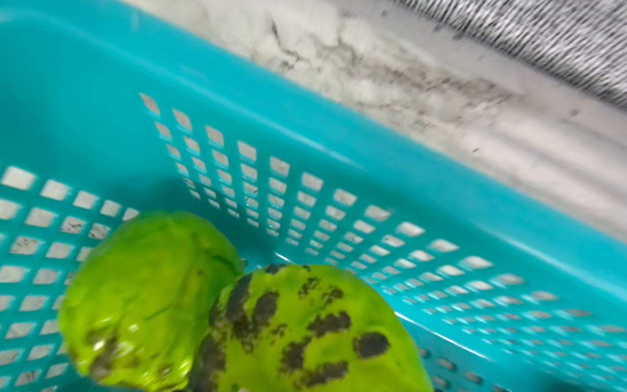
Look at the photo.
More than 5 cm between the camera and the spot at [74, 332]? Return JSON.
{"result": true}
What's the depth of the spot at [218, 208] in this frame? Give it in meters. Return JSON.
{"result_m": 0.161}
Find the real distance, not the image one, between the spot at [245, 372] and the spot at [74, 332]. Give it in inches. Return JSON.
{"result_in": 2.7}
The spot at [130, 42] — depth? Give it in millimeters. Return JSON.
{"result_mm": 83}
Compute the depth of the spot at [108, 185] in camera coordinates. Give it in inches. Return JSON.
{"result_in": 5.3}
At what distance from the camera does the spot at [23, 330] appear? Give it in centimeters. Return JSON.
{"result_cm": 12.3}
